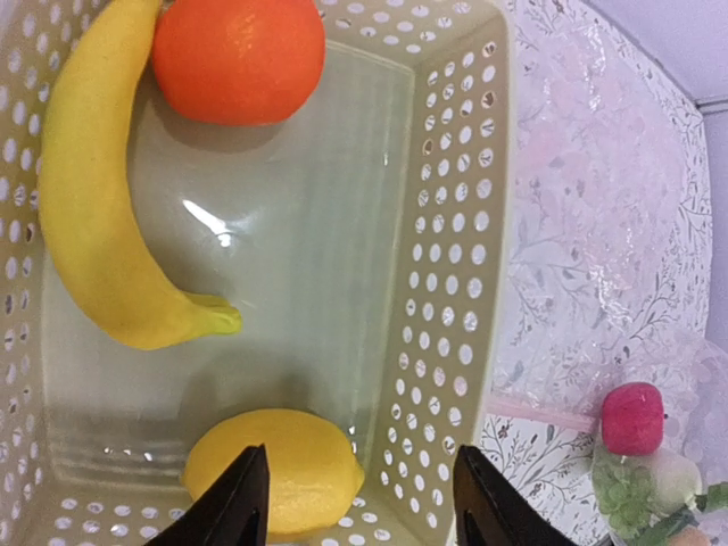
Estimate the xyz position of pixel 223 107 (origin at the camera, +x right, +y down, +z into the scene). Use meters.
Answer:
(-0.053, -0.063, 0.137)

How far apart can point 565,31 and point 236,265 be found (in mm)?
371

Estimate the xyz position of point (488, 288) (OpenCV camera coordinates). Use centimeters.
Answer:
(5.5, 0.9, 16.0)

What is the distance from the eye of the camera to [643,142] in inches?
14.38

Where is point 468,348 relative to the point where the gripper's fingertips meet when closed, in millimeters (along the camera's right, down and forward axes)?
(47, -16, 72)

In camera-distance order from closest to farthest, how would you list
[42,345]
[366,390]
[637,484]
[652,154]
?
1. [42,345]
2. [366,390]
3. [637,484]
4. [652,154]

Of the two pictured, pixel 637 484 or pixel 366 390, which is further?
pixel 637 484

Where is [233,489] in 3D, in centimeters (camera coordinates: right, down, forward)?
(-2.7, 4.7, 6.9)

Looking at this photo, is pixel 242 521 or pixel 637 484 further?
pixel 637 484

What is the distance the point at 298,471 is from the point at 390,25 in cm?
22.0

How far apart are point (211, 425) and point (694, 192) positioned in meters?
0.705

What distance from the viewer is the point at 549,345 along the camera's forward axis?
0.964 ft

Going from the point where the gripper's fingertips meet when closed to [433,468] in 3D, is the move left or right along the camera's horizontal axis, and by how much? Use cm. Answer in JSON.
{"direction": "right", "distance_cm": 3.6}

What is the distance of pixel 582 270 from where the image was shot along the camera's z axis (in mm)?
309

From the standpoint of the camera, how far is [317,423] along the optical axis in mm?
170

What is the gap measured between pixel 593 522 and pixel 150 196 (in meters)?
0.599

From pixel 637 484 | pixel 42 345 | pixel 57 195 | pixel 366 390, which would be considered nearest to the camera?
pixel 57 195

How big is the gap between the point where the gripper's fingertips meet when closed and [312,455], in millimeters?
69

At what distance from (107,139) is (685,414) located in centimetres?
84.7

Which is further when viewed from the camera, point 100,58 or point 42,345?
point 42,345

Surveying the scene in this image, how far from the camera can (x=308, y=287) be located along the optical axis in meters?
0.204

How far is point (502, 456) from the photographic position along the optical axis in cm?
28.0

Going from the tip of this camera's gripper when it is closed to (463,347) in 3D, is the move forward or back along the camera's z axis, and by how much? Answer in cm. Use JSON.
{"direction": "forward", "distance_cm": 7.4}

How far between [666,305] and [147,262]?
1.849 feet

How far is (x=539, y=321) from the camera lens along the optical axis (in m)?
0.286

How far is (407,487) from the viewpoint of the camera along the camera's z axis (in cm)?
18.8

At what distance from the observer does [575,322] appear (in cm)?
30.7
